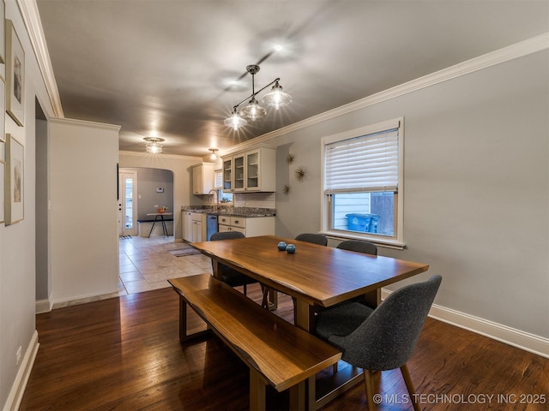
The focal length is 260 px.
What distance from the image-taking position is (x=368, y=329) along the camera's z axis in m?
1.26

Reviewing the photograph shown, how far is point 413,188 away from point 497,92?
1.06 meters

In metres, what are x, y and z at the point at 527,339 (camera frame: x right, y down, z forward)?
(2.06, 1.09, 2.11)

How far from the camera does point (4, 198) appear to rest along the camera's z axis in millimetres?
1337

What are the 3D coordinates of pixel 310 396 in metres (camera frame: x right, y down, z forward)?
(0.20, 1.06, 1.44)

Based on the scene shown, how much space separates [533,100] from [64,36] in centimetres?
368

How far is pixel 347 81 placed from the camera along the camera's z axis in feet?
8.94

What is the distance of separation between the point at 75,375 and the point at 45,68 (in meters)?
2.58

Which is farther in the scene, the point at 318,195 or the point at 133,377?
the point at 318,195

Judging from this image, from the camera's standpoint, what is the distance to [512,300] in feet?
7.18

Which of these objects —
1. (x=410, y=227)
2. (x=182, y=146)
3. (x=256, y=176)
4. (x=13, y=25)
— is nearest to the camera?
(x=13, y=25)

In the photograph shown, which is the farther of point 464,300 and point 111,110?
point 111,110

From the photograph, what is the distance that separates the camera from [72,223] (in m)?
3.10

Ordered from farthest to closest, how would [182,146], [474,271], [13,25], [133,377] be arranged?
1. [182,146]
2. [474,271]
3. [133,377]
4. [13,25]

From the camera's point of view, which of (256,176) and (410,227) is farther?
(256,176)

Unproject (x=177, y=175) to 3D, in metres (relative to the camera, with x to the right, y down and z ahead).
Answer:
(-2.71, -0.83, 7.30)

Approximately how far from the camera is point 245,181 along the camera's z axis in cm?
498

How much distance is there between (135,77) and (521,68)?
11.4 feet

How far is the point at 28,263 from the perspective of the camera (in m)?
1.90

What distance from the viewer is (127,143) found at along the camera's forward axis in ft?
18.6

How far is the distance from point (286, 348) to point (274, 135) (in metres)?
3.99

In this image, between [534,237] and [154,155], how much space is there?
23.8ft

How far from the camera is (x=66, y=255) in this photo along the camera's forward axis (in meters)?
3.08
